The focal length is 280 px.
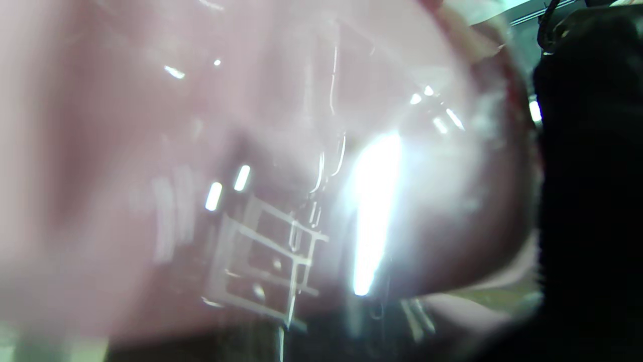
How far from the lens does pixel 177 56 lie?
9.0 centimetres

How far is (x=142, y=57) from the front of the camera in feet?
0.286

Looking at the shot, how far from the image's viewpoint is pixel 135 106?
0.278 feet

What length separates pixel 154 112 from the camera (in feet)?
0.281

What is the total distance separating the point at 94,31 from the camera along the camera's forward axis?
3.36 inches

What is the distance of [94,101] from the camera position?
0.270 ft
